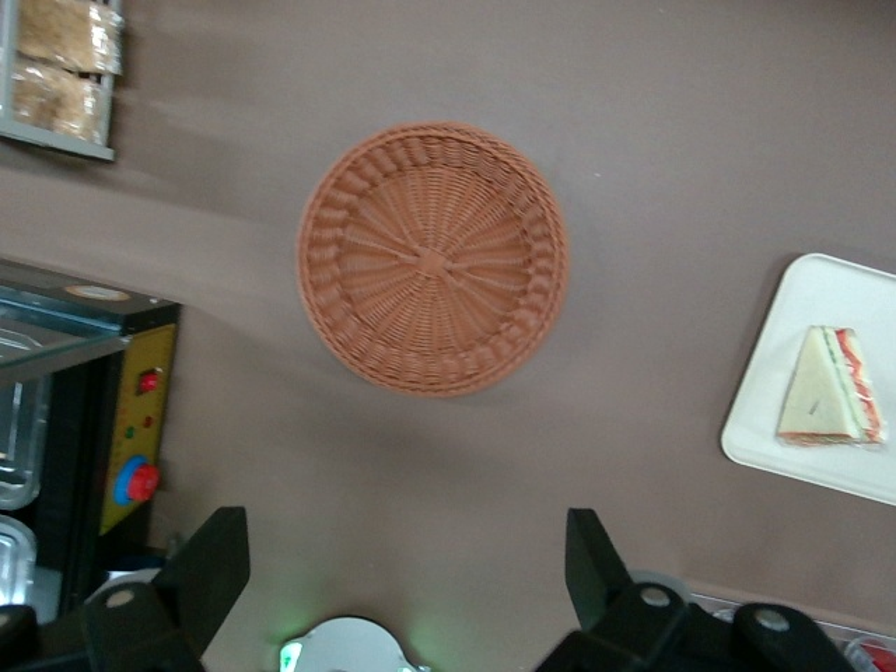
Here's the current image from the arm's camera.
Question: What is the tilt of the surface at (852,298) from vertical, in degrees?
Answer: 90

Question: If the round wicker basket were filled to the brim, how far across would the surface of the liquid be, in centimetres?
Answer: 27.4

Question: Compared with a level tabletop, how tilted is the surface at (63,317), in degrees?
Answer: 9

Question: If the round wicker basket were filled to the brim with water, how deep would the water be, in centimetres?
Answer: 4.3

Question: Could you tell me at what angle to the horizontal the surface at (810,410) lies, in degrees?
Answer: 90

